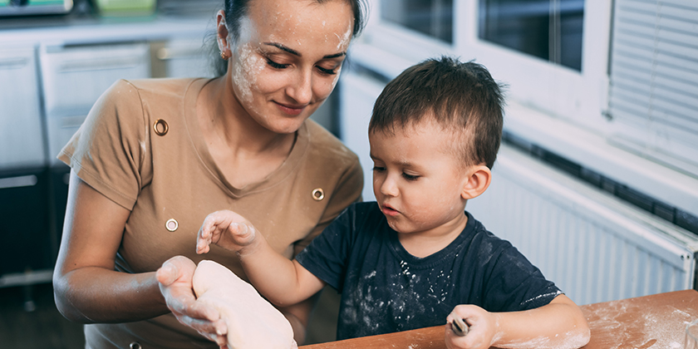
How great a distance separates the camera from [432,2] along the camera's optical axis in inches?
107

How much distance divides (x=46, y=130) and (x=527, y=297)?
2.42 metres

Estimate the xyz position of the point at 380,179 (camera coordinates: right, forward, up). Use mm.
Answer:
(53, 1036, -8)

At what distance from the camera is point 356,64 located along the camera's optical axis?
3051 mm

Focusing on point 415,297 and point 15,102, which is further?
point 15,102

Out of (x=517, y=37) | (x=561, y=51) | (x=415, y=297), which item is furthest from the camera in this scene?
(x=517, y=37)

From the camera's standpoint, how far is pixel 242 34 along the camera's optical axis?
45.3 inches

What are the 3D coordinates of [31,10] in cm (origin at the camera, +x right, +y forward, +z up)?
(-140, 271, 73)

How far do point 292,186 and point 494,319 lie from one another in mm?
573

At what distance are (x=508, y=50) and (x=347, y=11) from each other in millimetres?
1231

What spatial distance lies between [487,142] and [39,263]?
2468mm

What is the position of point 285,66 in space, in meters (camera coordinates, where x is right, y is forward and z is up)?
(-0.12, 1.12, 0.20)

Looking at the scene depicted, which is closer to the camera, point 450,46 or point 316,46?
point 316,46

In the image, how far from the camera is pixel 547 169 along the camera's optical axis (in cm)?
176

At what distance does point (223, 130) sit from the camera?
1263 mm

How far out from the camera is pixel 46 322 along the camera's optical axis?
8.25 feet

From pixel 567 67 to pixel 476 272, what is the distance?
109cm

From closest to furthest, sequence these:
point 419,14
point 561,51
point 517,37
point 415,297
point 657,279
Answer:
point 415,297, point 657,279, point 561,51, point 517,37, point 419,14

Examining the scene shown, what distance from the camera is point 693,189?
1293 millimetres

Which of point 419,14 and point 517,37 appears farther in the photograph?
point 419,14

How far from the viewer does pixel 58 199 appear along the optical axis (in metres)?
2.77

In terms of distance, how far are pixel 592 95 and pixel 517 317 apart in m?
1.03

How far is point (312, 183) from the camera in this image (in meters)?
1.31
